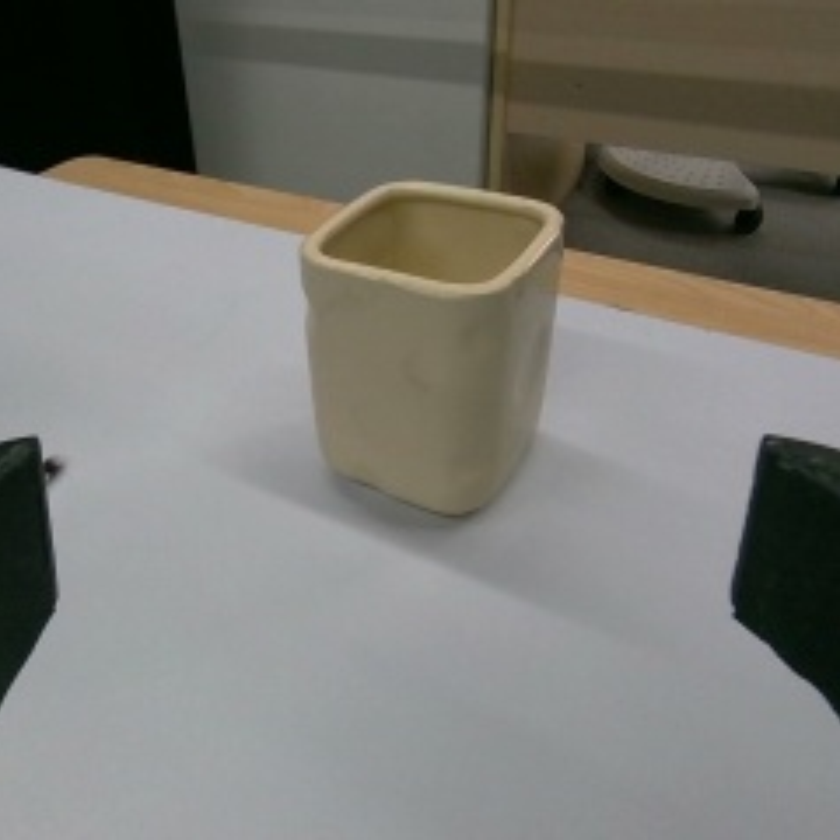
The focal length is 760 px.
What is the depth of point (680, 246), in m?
1.724
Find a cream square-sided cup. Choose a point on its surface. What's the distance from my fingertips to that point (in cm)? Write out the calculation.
Where the fingertips would meet: pixel (383, 463), depth ~ 11.2 cm
Cream square-sided cup: pixel (432, 379), depth ~ 26.4 cm
Forward = object depth - fingertip depth = 26.4 - 11.2 = 15.2 cm
Right of the fingertips ~ 2.9 cm
Down from the fingertips ~ -2.0 cm
Straight-line distance = sqrt(forward**2 + right**2 + down**2) = sqrt(15.2**2 + 2.9**2 + (-2.0)**2) = 15.6 cm
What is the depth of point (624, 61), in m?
1.318
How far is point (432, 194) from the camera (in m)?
0.310
